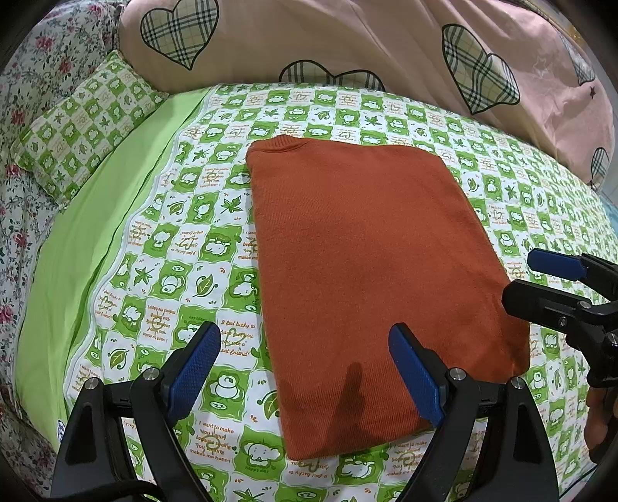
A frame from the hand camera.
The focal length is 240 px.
Prompt: Need depth of the spot at [370, 148] from the camera.
Response: 0.264 metres

Prompt: Need depth of the spot at [369, 448] from the camera.
Response: 0.144 metres

Prompt: Need depth of the spot at [462, 314] from the camera.
Response: 0.169 metres

